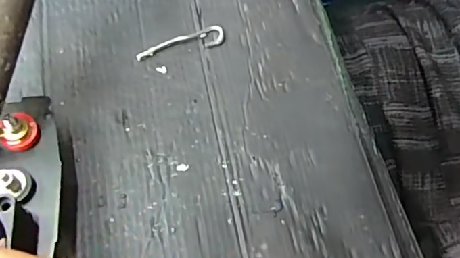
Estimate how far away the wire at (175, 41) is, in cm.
24.5
